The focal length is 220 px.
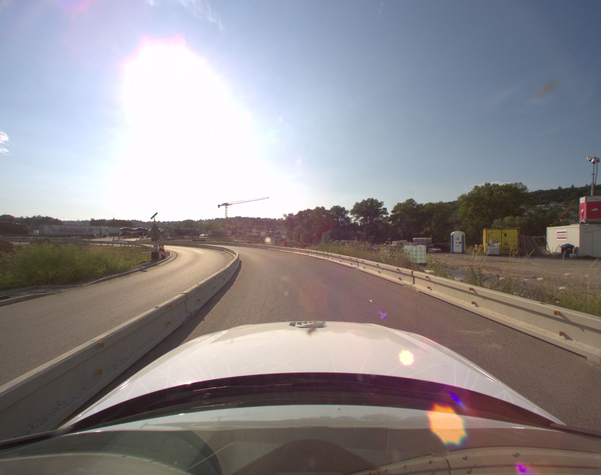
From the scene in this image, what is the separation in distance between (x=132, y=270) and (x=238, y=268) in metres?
5.36

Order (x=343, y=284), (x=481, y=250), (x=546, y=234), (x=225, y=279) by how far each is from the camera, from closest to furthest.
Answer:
(x=343, y=284), (x=225, y=279), (x=546, y=234), (x=481, y=250)

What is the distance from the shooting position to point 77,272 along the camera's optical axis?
29.9 ft

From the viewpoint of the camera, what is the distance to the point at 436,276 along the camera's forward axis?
5400 millimetres

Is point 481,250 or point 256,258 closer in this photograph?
point 256,258

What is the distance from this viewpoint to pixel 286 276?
29.4 feet

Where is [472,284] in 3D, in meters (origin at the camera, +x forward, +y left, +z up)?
(5.31, -3.97, -1.11)

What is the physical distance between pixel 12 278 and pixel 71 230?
298ft

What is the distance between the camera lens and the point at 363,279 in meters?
7.77

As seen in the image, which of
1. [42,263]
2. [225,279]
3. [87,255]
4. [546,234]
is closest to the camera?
[225,279]

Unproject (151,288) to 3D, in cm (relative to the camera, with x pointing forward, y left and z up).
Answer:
(750, 511, -173)

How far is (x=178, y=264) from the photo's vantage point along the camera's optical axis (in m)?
14.7

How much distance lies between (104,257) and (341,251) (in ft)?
39.5

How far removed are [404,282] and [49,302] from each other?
10.1 metres

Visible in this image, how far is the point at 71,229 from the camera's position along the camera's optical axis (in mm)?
71873

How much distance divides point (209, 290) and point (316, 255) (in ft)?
34.4

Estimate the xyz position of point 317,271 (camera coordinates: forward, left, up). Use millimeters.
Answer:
(9959, -570, -1541)

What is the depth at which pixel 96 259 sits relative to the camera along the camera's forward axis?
10.5 metres

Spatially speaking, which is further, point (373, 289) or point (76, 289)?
point (76, 289)

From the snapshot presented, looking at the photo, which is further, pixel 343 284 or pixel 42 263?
pixel 42 263

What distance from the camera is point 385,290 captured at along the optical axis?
6.18 meters

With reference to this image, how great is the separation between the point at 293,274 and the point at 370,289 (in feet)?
12.0

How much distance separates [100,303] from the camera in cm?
583
